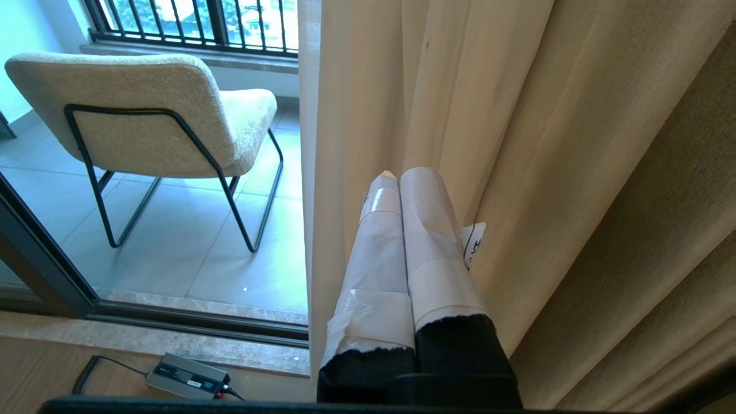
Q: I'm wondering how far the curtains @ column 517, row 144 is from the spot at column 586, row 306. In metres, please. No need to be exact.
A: 0.3 m
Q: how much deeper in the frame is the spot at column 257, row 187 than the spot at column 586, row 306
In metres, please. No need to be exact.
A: 1.4 m
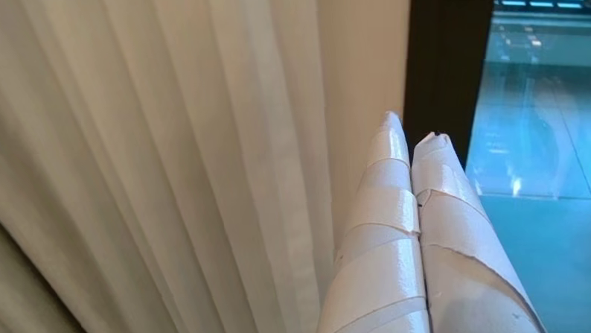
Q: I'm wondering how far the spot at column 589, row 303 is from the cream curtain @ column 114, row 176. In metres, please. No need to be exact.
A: 1.1 m
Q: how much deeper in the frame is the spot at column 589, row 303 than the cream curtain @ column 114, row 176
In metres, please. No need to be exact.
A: 0.5 m
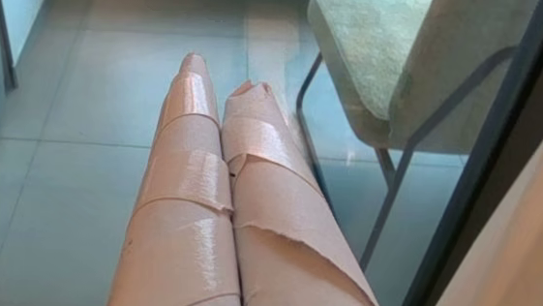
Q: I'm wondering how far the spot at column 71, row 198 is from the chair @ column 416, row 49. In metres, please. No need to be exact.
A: 0.6 m
